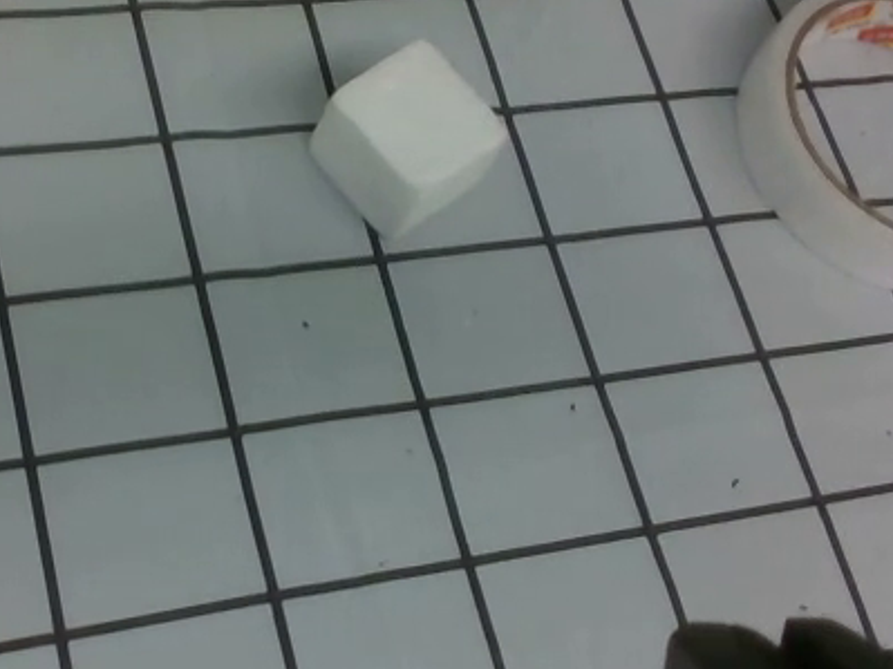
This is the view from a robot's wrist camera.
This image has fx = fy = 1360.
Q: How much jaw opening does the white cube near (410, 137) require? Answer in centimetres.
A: 4.3 centimetres.
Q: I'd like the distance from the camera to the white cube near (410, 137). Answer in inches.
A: 14.0 inches.
